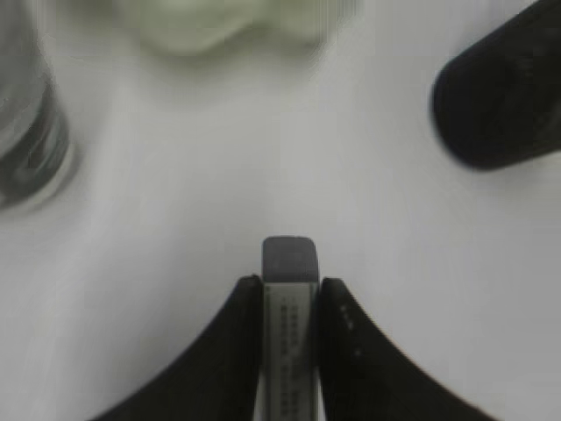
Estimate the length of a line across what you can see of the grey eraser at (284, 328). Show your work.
Actual span ≈ 1.2 cm
Edge pixels: (263, 328), (312, 328)
Span in pixels = 312 − 263 = 49 px
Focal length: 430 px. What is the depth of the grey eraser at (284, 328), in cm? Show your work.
Depth = focal length × actual span / span in pixels = 430 × 1.2 / 49 = 10.5 cm
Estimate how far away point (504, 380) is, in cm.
27.7
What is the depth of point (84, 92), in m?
0.229
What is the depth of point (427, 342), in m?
0.265
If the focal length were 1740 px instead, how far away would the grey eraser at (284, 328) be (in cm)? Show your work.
Depth = focal length × actual span / span in pixels = 1740 × 1.2 / 49 = 42.6 cm
